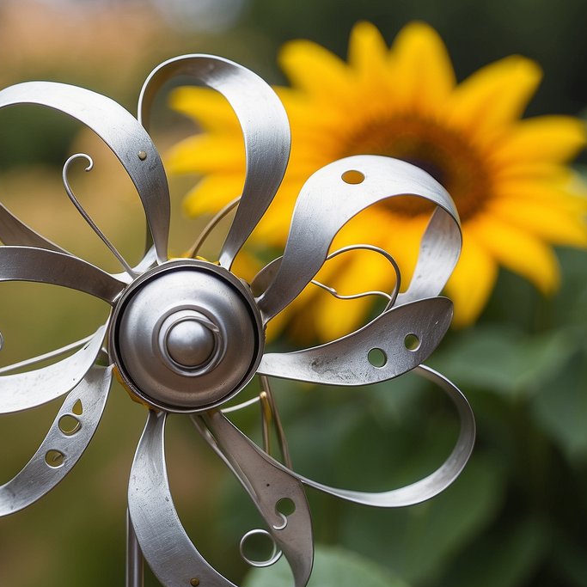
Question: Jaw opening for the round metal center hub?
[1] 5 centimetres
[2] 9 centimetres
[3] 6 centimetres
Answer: 3

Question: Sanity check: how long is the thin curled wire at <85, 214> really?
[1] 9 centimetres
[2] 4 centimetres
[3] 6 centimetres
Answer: 3

